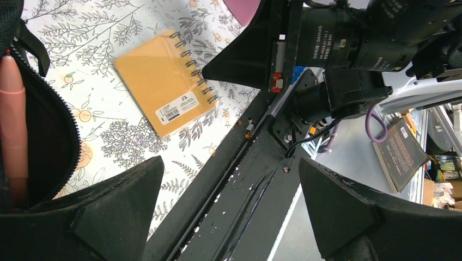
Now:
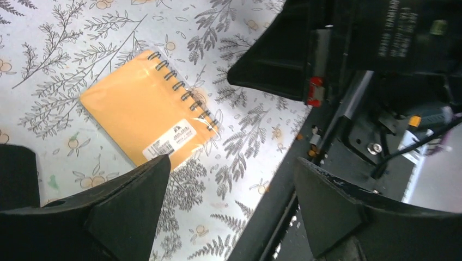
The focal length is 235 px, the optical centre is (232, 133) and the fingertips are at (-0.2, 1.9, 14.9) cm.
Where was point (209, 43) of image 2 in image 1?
[186, 39]
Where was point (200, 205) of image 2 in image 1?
[165, 151]
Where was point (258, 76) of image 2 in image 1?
[227, 71]
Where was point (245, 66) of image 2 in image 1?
[219, 62]
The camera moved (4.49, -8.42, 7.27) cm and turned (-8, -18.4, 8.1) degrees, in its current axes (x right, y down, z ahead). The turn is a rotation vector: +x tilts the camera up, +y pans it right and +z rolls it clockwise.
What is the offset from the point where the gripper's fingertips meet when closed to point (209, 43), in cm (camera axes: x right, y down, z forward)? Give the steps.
Match in image 1: (186, 39)
Lens distortion: small
Corrected for the turn = (186, 39) rotated by (8, 18.4, -8.1) degrees = (246, 3)
Parallax in y = 3 − 43 = -40 px
Pixels from centre = 3 − 133 = -130 px
Depth = (focal length × move down − pixels from centre × move ahead) / parallax = (235 × (-8.42) − (-130) × 7.27) / (-40) = (-1978.7 − (-945.1)) / (-40) = -1033.6 / (-40) = 25.8 cm
Right of the camera = (x − centre x) × depth / focal length = (209 − 232) × 25.8 / 235 = -2.5 cm
Down from the camera = (y − centre y) × depth / focal length = (43 − 133) × 25.8 / 235 = -9.9 cm
From the fingertips = (right, down, depth) − fingertips = (-2.5, -9.9, 25.8) − (-0.2, 1.9, 14.9) = (-2.3, -11.8, 10.9) cm
Between the fingers? no
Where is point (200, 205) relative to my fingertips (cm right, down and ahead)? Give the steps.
Match in image 1: (165, 151)
Lens distortion: small
Corrected for the turn = (165, 151) rotated by (8, 18.4, -8.1) degrees = (243, 122)
Parallax in y = 122 − 205 = -83 px
Pixels from centre = 122 − 133 = -11 px
Depth = (focal length × move down − pixels from centre × move ahead) / parallax = (235 × (-8.42) − (-11) × 7.27) / (-83) = (-1978.7 − (-79.97)) / (-83) = -1898.73 / (-83) = 22.9 cm
Right of the camera = (x − centre x) × depth / focal length = (200 − 232) × 22.9 / 235 = -3.1 cm
Down from the camera = (y − centre y) × depth / focal length = (205 − 133) × 22.9 / 235 = 7.0 cm
From the fingertips = (right, down, depth) − fingertips = (-3.1, 7.0, 22.9) − (-0.2, 1.9, 14.9) = (-2.9, 5.1, 8.0) cm
Between the fingers? no
